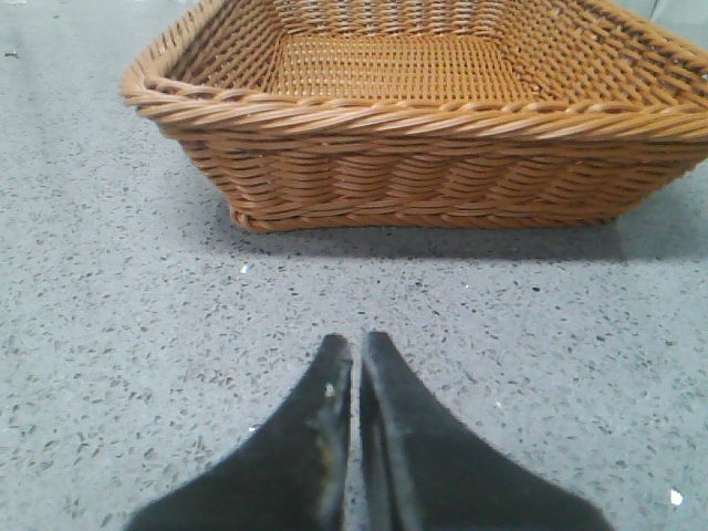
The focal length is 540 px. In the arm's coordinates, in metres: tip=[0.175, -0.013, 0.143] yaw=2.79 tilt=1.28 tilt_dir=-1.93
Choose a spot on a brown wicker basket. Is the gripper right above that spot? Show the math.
Brown wicker basket: pixel (443, 122)
Going straight down, the gripper lands at: (341, 498)
Error right in the picture ≈ 0.026 m
Error up in the picture ≈ 0.091 m
Picture right, in the arm's axes = (cos(yaw), sin(yaw)) = (cos(2.79), sin(2.79)) = (-0.939, 0.344)
Picture up, in the arm's axes = (-sin(yaw), cos(yaw)) = (-0.344, -0.939)
Move = error right · picture right + error up · picture up = 0.026 · (-0.939, 0.344) + 0.091 · (-0.344, -0.939) = (-0.056, -0.077) m
Target = tip + move = (0.175, -0.013) + (-0.056, -0.077) = (0.119, -0.090) m
Distance to move = √((-0.056)² + (-0.077)²) = 0.095 m
Lined up (within 0.02 m)? 0.095 ≥ 0.02, so no
